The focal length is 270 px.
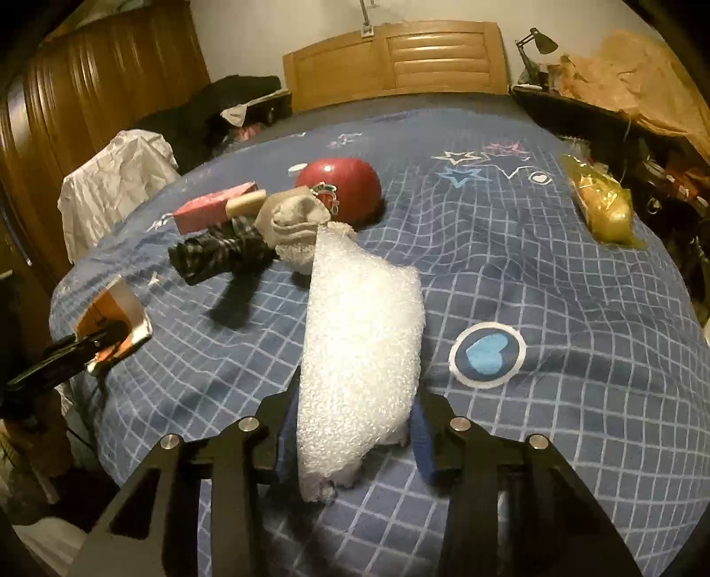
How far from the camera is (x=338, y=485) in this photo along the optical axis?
0.091 m

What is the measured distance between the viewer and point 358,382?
97 millimetres

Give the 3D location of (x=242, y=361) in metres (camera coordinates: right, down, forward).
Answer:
(-0.065, 0.035, 0.147)

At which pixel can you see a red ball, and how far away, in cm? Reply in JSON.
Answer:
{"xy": [341, 185], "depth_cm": 21.1}

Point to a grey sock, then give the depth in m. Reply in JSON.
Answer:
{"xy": [293, 222], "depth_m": 0.170}

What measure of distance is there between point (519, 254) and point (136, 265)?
20.07 inches

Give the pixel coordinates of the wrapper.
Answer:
(111,311)

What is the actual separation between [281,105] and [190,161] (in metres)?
0.768

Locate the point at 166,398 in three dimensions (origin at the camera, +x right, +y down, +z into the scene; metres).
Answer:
(-0.120, 0.061, 0.135)

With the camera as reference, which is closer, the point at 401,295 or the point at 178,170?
the point at 401,295

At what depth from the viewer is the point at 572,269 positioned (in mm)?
135

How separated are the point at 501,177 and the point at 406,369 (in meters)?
0.263

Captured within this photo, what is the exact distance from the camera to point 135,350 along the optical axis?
0.179 meters

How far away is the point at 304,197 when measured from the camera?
0.572ft

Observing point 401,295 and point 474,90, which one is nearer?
point 401,295

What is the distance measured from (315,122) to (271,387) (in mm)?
1276

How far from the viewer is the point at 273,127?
1331 millimetres

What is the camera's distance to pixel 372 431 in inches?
3.52

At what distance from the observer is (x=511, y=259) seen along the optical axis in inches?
5.93

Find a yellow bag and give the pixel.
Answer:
(603,203)

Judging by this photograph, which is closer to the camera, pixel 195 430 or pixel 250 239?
pixel 195 430
